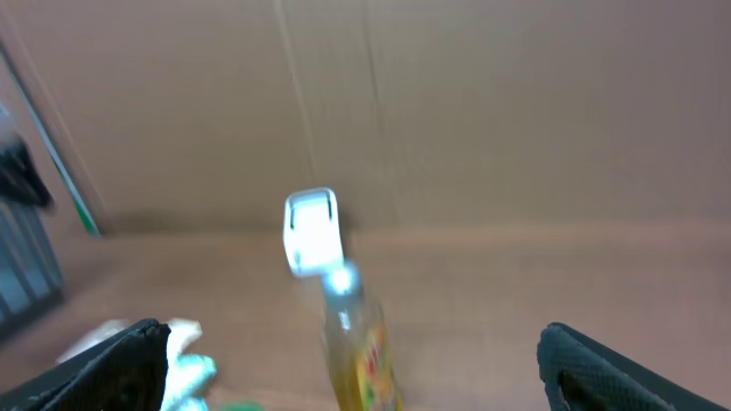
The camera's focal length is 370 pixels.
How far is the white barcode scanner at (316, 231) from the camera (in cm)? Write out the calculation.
Actual span ~ 8.9 cm
Opposite edges: (284, 235), (338, 229)
Span in pixels = sqrt((338 - 284)**2 + (235 - 229)**2) = 54 px
Depth = focal length * actual span / span in pixels = 370 * 8.9 / 54 = 61.0 cm
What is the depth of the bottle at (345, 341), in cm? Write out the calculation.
Actual span ~ 5.0 cm
Opposite edges: (324, 346), (384, 333)
Span in pixels = sqrt((384 - 324)**2 + (346 - 333)**2) = 61 px
Depth = focal length * actual span / span in pixels = 370 * 5.0 / 61 = 30.3 cm
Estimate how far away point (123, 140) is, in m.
0.835
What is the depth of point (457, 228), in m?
0.655
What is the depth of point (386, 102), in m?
0.608
